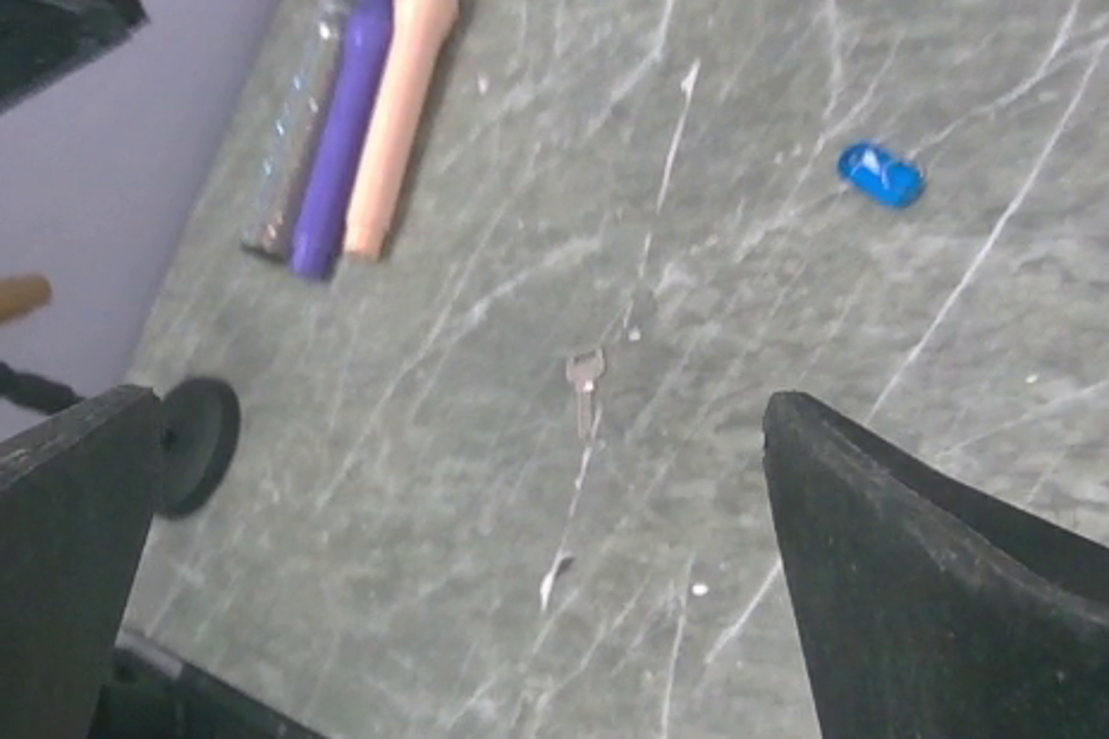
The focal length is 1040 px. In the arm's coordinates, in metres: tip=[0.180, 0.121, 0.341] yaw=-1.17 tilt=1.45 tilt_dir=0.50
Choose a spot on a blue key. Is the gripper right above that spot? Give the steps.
Blue key: at (875, 168)
Where the gripper would land: (1072, 704)
Gap right in the image ≈ -0.024 m
Gap up in the image ≈ 0.246 m
Image right, in the arm's axes = (cos(yaw), sin(yaw)) = (cos(-1.17), sin(-1.17)) = (0.390, -0.921)
Image up, in the arm's axes = (-sin(yaw), cos(yaw)) = (0.921, 0.390)
Move = gap right · image right + gap up · image up = -0.024 · (0.390, -0.921) + 0.246 · (0.921, 0.390) = (0.217, 0.118) m
Goal = tip + move = (0.180, 0.121) + (0.217, 0.118) = (0.397, 0.239) m
Length of the move = √(0.217² + 0.118²) = 0.247 m
Lined up (within 0.02 m)? 0.247 ≥ 0.02, so no
